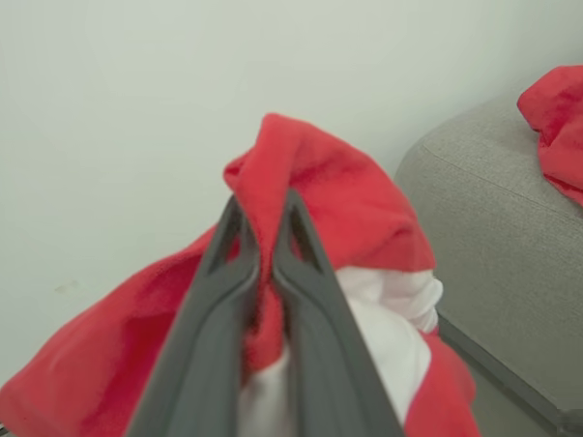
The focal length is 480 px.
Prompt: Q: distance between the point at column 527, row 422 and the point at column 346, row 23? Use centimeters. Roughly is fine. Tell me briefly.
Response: About 56 centimeters.

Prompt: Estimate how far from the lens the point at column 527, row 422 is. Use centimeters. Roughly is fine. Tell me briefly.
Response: 62 centimeters or so.

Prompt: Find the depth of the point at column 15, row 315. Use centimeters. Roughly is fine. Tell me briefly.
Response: Close to 57 centimeters.

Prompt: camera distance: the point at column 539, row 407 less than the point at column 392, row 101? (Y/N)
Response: Y.

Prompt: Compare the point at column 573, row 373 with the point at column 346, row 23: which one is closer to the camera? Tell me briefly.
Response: That would be the point at column 573, row 373.

